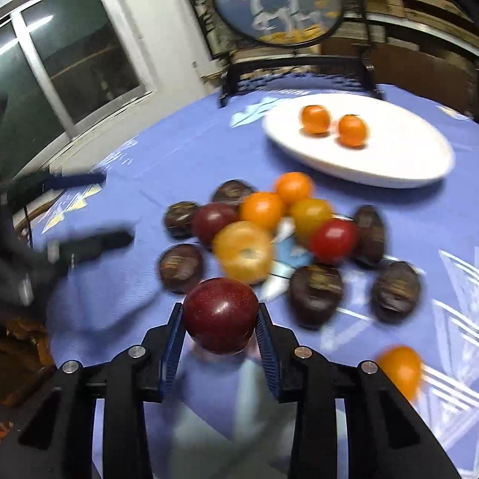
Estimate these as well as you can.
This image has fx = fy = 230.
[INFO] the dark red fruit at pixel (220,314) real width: 4 cm
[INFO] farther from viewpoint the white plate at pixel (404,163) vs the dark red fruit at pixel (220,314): the white plate
